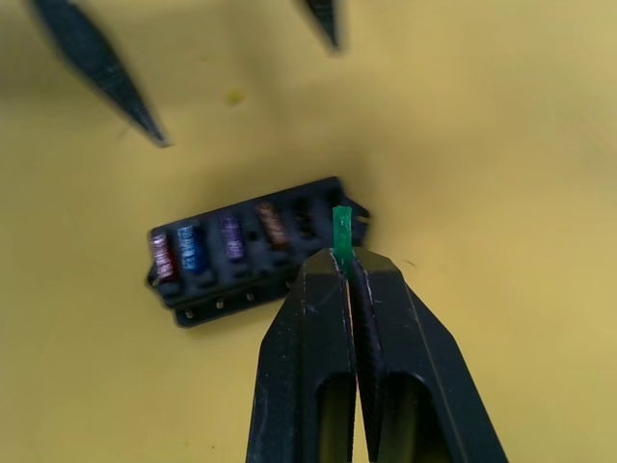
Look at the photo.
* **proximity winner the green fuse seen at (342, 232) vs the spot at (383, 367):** spot at (383, 367)
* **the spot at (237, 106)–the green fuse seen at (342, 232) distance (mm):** 139
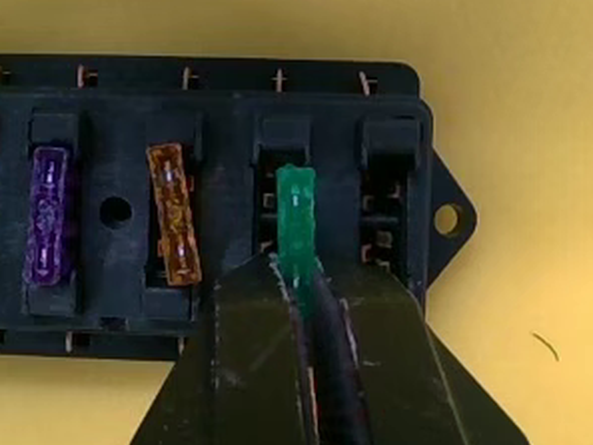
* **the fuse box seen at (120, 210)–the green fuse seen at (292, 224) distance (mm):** 33
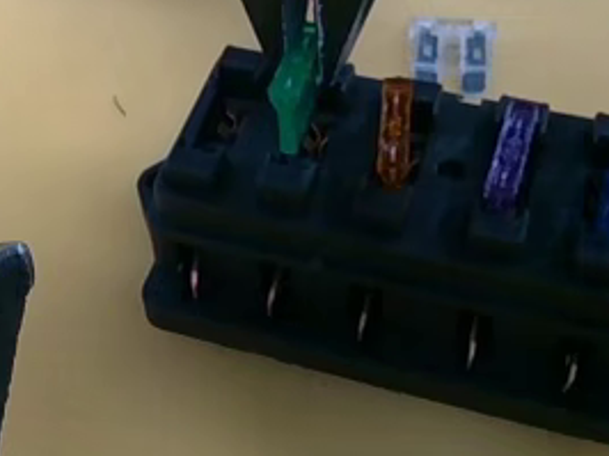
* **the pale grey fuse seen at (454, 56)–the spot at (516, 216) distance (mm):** 67
